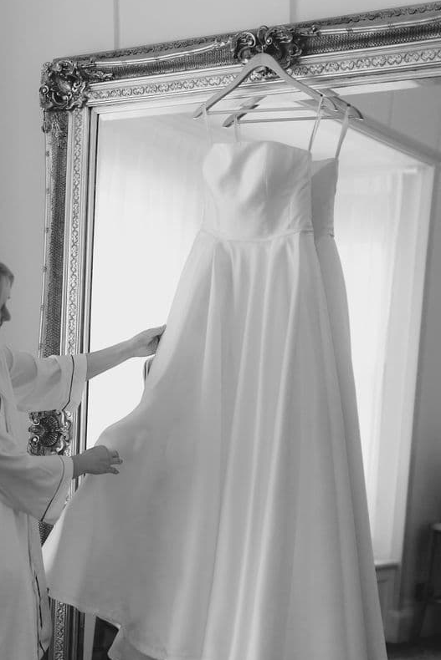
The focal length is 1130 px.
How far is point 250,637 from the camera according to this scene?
2.54 m

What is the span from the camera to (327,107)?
8.96 feet

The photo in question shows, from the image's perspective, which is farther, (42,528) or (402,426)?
(42,528)

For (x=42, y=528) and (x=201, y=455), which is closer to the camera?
(x=201, y=455)

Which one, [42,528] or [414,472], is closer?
[414,472]

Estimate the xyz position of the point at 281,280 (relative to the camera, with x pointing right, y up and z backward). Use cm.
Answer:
(14, 12, -264)

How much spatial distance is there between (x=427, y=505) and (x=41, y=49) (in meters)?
1.79

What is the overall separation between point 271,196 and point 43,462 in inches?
32.8

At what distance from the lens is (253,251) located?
8.87 ft

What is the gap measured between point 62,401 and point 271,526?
0.75m

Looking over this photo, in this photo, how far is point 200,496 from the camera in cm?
269

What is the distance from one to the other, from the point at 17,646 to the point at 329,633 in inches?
30.2

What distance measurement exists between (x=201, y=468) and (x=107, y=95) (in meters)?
1.11

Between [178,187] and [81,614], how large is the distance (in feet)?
4.00

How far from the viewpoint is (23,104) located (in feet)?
11.3

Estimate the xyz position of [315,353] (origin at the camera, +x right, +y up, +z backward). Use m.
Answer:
(0.22, -0.05, -2.60)

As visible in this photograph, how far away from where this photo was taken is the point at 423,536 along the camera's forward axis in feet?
8.63

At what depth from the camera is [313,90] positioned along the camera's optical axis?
2.74 meters

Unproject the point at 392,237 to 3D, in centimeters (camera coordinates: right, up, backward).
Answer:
(40, 22, -266)

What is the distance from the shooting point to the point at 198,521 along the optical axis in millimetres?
2686

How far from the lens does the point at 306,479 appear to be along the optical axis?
2.56m
